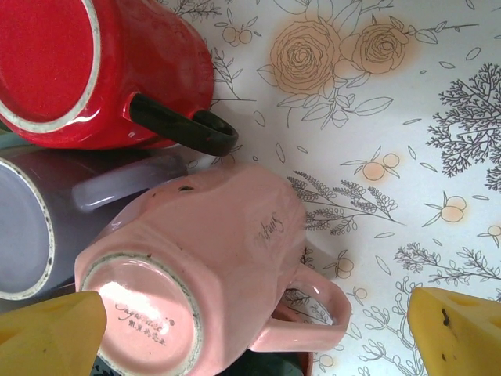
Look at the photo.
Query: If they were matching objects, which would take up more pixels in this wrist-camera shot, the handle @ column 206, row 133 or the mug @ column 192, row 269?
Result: The mug.
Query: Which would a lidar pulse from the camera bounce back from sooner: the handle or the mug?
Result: The mug.
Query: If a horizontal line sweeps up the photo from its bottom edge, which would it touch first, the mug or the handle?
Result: The mug.
